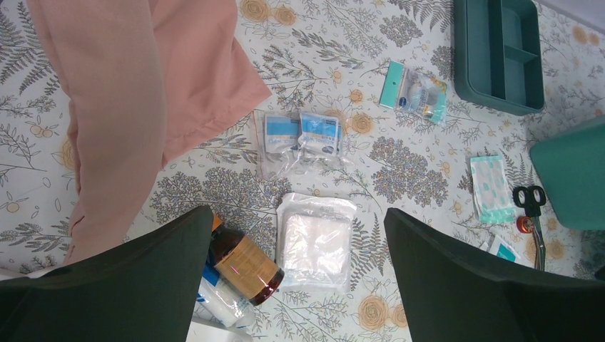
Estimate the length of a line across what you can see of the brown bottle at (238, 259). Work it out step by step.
Physical size ≈ 4.2 cm
Edges: (223, 276), (254, 243)
Size in the image = sqrt((254 - 223)^2 + (276 - 243)^2) = 45 px
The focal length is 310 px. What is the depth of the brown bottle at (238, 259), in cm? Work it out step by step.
Distance = focal length * physical size / size in the image = 310 * 4.2 / 45 = 28.9 cm
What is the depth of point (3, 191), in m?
0.283
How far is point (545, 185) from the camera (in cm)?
48.2
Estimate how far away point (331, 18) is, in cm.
42.9
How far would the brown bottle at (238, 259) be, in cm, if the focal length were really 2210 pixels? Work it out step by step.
Distance = focal length * physical size / size in the image = 2210 * 4.2 / 45 = 206.3 cm
